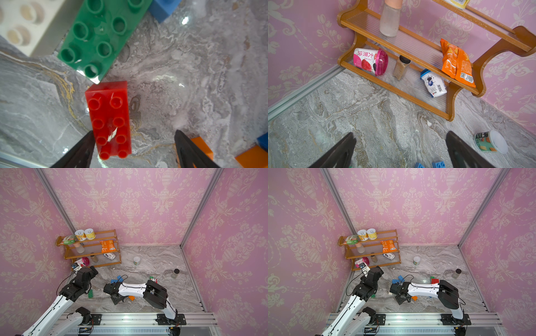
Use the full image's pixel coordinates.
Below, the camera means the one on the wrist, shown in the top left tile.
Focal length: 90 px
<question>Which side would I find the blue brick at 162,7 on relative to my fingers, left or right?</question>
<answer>right</answer>
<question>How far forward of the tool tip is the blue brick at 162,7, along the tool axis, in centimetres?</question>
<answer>0.7</answer>
